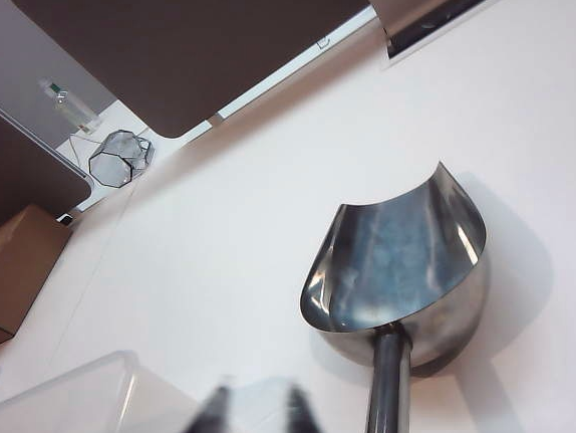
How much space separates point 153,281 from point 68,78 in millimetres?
1231

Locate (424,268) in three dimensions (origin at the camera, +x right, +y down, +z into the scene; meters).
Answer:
(0.088, 0.033, 0.290)

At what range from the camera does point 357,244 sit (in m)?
0.337

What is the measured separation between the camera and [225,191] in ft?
1.958

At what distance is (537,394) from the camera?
0.220 metres

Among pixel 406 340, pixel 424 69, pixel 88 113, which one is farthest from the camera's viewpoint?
pixel 88 113

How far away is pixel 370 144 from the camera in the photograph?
0.444 metres

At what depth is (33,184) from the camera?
851 mm

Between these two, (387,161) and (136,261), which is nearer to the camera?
(387,161)

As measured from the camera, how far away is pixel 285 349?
34.9cm

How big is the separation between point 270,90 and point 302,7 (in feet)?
0.496

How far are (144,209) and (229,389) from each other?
456 mm

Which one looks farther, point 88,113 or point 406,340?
point 88,113

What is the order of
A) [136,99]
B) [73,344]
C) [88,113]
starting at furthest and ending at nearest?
[88,113], [136,99], [73,344]

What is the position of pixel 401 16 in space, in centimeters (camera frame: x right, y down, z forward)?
(14.0, -24.5, 56.1)

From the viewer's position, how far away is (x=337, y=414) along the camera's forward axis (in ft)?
0.936

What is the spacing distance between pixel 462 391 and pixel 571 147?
171 millimetres

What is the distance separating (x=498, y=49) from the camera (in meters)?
0.404

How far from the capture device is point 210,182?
0.646 meters

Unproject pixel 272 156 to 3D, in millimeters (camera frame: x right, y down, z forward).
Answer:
(-19, -75, 569)

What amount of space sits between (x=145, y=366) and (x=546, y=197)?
1.275 ft

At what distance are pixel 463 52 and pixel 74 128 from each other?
1472 mm

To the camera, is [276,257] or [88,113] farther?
[88,113]
